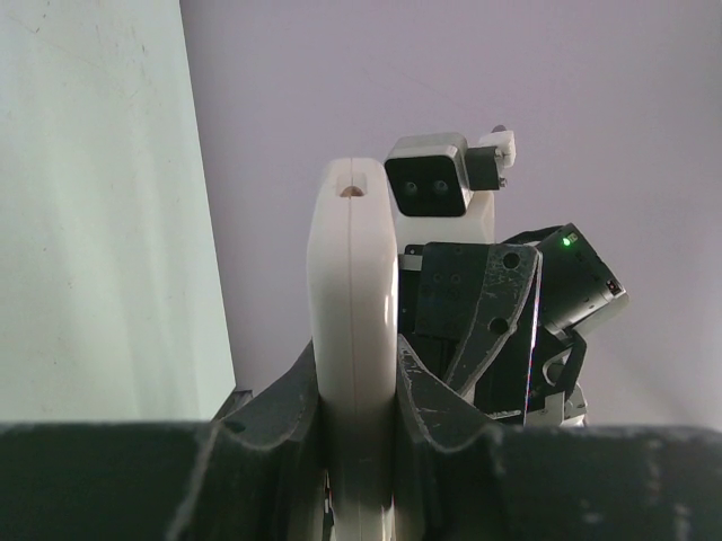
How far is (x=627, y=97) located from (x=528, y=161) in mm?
204

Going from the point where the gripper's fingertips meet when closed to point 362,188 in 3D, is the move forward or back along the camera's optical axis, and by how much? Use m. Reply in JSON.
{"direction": "back", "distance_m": 0.056}

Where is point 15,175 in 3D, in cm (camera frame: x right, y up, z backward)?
(-22.1, 6.3, -27.6)

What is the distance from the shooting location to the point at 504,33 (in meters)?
0.738

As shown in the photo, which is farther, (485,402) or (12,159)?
(12,159)

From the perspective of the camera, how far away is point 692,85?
75.6 cm

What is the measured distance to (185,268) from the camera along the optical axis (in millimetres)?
555

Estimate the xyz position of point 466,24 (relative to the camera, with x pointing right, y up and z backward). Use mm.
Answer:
(171, 421, -737)

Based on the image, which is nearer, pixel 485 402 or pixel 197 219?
pixel 485 402

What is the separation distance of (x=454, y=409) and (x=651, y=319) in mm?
875

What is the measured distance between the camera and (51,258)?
30.1cm

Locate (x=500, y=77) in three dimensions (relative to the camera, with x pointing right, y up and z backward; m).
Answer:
(0.230, 0.335, -0.744)

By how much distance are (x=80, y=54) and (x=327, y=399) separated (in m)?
0.417

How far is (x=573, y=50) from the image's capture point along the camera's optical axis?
74.2cm

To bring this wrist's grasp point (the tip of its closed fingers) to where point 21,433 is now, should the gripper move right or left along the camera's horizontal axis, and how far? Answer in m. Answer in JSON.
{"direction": "left", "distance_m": 0.024}

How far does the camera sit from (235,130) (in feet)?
2.419

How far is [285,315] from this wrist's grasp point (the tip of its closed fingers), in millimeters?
644

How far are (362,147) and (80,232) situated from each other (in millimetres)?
501

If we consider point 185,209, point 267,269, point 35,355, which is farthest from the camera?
point 267,269

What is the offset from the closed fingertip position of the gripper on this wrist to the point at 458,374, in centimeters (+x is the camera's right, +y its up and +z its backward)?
(4.2, -2.5, -3.7)

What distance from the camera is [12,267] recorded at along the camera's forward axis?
0.868ft

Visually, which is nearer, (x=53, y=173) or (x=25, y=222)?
(x=25, y=222)

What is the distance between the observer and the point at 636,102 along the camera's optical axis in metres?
0.754

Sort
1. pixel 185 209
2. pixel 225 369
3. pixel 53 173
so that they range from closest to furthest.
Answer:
1. pixel 53 173
2. pixel 185 209
3. pixel 225 369

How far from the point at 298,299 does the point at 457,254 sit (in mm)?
565

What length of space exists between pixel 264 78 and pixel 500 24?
1.336 feet

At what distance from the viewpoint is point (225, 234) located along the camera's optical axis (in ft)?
2.474
